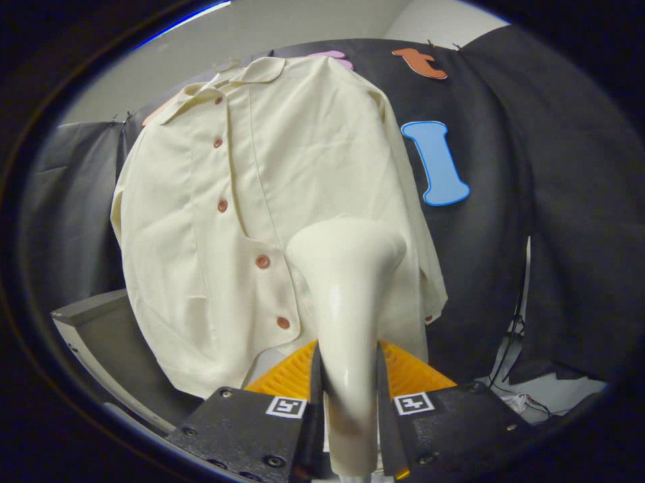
Looking through the camera, the black cloth at x=521, y=200 is about 49 cm away.
From where the picture was taken, the steamer at x=346, y=302 is about 12 cm away.
The shirt at x=252, y=200 appears at a camera distance of 22 cm.
The distance between the camera and the spot at pixel x=385, y=134 comes out to 21 cm.
The direct distance between the shirt at x=252, y=200 and the black cloth at x=521, y=200 works out to 78 cm.
